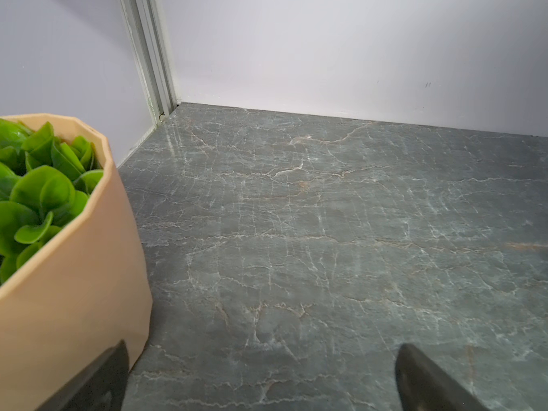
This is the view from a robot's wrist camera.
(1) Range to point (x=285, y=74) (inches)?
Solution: ~16.1 inches
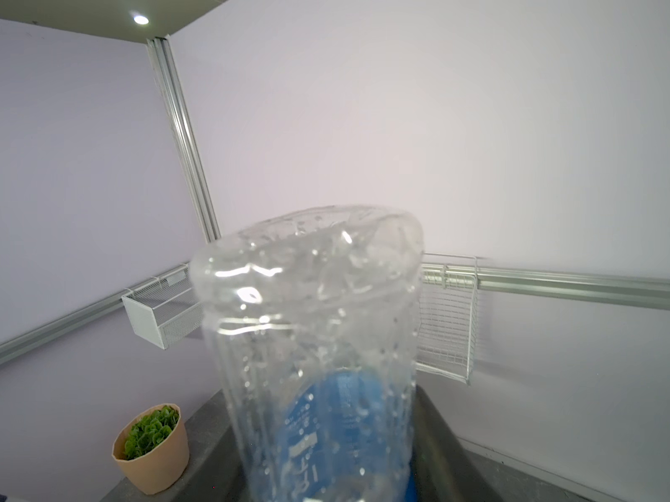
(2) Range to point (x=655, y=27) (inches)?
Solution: ~12.1 inches
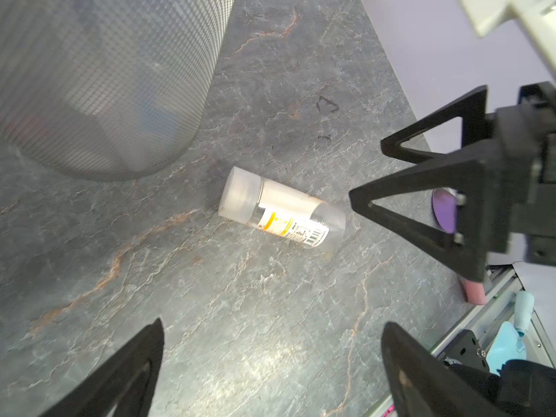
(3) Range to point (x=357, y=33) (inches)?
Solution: ~20.4 inches
